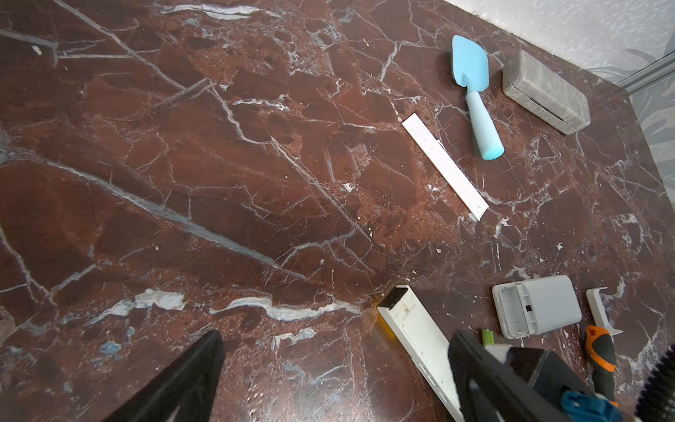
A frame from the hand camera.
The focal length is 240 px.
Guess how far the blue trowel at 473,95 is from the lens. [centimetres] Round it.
It's 34 cm away.
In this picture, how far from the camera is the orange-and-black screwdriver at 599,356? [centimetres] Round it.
Depth: 28 cm.
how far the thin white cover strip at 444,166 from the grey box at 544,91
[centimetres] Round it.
24 cm or so.
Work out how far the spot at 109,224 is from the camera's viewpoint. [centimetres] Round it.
It's 18 cm away.
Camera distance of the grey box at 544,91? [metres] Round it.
Maybe 0.38 m.
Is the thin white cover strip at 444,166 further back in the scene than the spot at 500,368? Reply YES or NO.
YES
